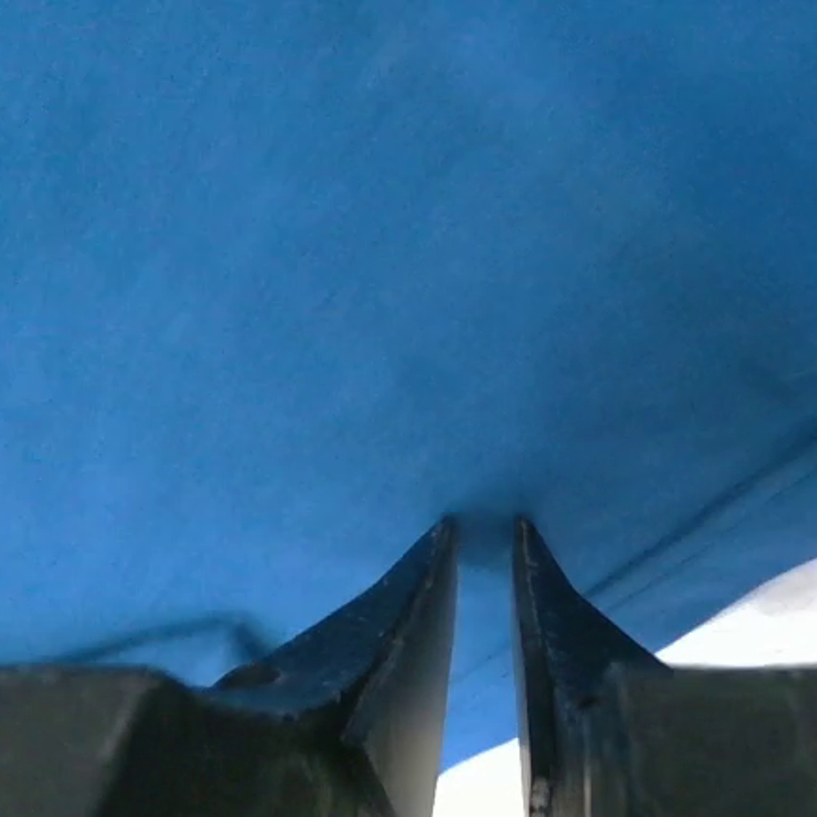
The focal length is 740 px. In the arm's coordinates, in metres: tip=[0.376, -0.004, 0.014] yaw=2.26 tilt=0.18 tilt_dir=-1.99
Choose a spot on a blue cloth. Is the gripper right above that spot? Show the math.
Blue cloth: pixel (708, 287)
Where the gripper would land: (482, 533)
Gap right in the image ≈ 0.036 m
Gap up in the image ≈ 0.057 m
Image right, in the arm's axes = (cos(yaw), sin(yaw)) = (cos(2.26), sin(2.26)) = (-0.636, 0.772)
Image up, in the arm's axes = (-sin(yaw), cos(yaw)) = (-0.772, -0.636)
Move = gap right × image right + gap up × image up = 0.036 × (-0.636, 0.772) + 0.057 × (-0.772, -0.636) = (-0.067, -0.008) m
Goal = tip + move = (0.376, -0.004) + (-0.067, -0.008) = (0.309, -0.012) m
Length of the move = √((-0.067)² + (-0.008)²) = 0.067 m
Lined up (within 0.02 m)? 0.067 ≥ 0.02, so no
